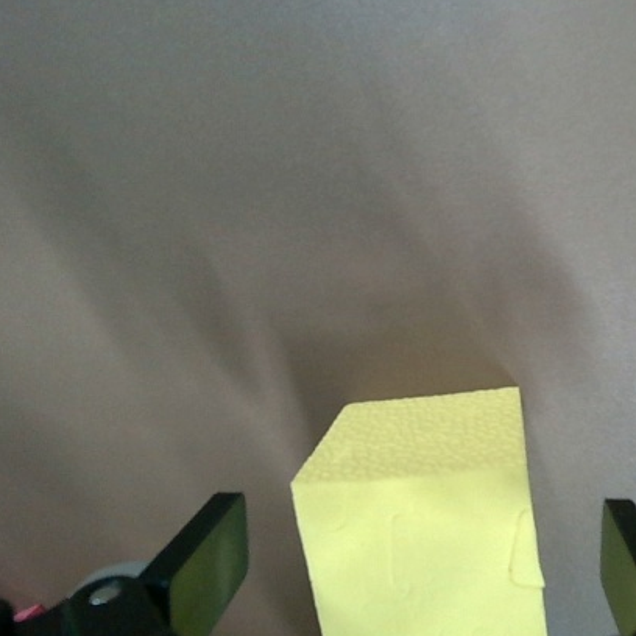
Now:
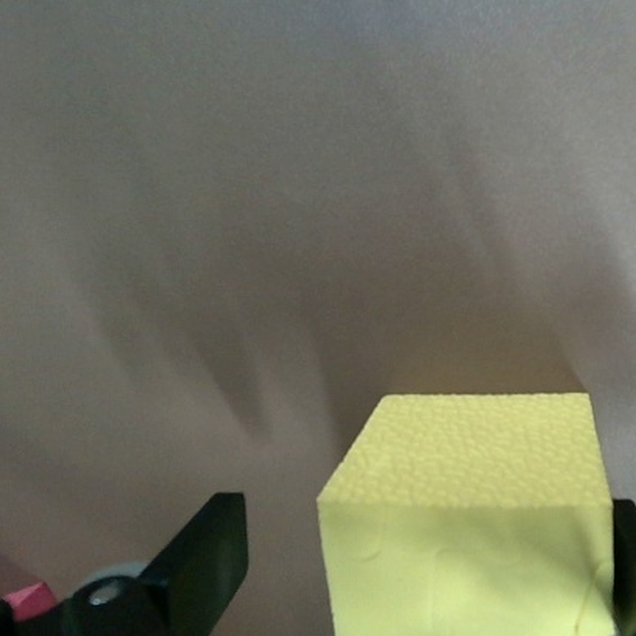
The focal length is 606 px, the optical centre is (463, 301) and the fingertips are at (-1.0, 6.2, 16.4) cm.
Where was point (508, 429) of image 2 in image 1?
[450, 419]
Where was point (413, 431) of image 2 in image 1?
[370, 428]
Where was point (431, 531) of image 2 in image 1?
[386, 501]
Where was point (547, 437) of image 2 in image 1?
[481, 422]
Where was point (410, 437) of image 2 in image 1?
[368, 433]
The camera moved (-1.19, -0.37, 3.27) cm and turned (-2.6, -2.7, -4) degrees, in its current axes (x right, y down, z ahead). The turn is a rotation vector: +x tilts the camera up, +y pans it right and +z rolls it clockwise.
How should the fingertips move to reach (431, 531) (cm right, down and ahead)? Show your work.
In image 1: (386, 501)
Lens distortion: small
Corrected for the turn = (386, 501) rotated by (2.6, 2.7, 4) degrees = (403, 465)
Parallax in y = 465 - 531 = -66 px
Pixels from centre = 465 - 301 = 164 px
Depth = (focal length * move down - pixels from centre * move ahead) / parallax = (606 * (-0.37) - 164 * 3.27) / (-66) = (-224.22 - 536.28) / (-66) = -760.5 / (-66) = 11.5 cm
Right of the camera = (x - centre x) * depth / focal length = (431 - 463) * 11.5 / 606 = -0.6 cm
Down from the camera = (y - centre y) * depth / focal length = (531 - 301) * 11.5 / 606 = 4.4 cm
Offset = (right, down, depth) - fingertips = (-0.6, 4.4, 11.5) - (-1.0, 6.2, 16.4) = (0.4, -1.8, -4.9) cm
Would closing now pinch that exact spot? no
